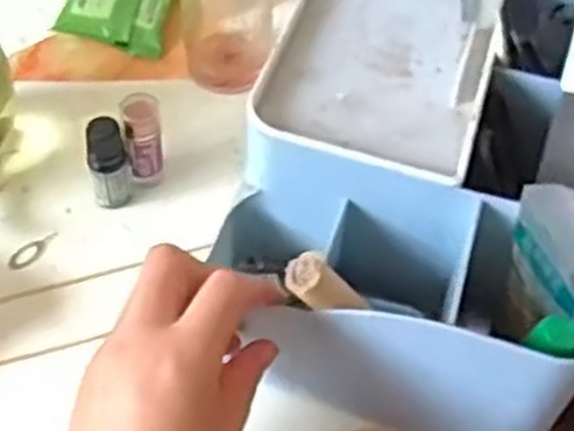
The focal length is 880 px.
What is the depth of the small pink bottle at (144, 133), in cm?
53.3
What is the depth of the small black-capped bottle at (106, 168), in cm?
52.4
